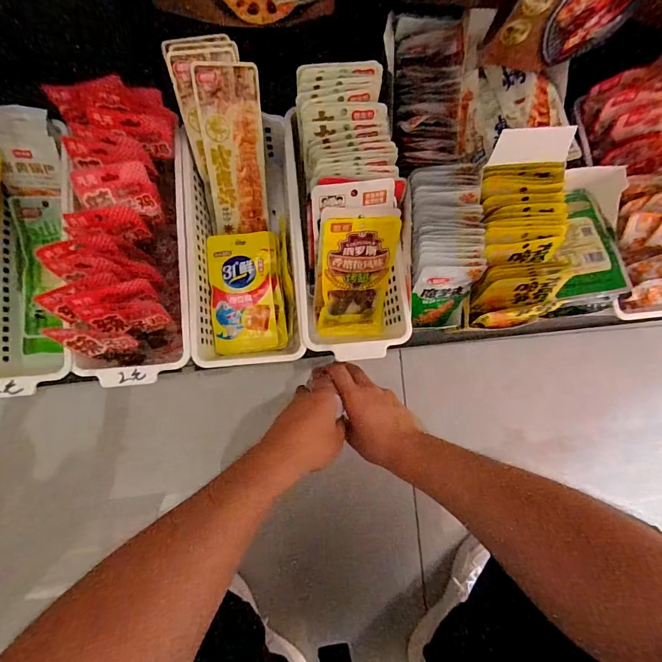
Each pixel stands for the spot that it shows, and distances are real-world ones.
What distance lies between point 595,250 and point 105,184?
0.557 meters

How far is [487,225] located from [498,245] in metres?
0.025

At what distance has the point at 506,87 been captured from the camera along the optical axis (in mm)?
435

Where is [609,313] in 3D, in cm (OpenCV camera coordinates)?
(34.4, -2.2, 46.4)

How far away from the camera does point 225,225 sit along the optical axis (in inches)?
19.39

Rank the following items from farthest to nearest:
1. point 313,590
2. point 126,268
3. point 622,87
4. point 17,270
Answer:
point 313,590
point 17,270
point 622,87
point 126,268

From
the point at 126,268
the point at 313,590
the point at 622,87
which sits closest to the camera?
the point at 126,268

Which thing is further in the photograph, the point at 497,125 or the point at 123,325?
the point at 497,125

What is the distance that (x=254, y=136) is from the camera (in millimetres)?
437

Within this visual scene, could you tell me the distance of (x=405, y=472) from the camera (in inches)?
13.83

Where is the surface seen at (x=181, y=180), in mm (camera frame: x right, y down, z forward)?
(-173, -174, 435)

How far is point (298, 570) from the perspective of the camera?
0.634 m

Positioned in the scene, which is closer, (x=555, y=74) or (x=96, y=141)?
(x=96, y=141)

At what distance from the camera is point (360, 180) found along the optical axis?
15.45 inches

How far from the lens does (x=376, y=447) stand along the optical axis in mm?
373

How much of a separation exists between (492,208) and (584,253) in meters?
0.148

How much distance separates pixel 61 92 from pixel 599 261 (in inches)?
23.62

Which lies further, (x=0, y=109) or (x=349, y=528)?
(x=349, y=528)

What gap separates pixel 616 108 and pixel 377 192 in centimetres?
30.3

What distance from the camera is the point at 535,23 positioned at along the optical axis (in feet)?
1.099

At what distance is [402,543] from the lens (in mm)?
638

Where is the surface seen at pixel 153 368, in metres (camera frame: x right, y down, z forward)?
(-0.191, 0.040, 0.405)

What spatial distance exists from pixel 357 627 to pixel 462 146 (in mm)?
735
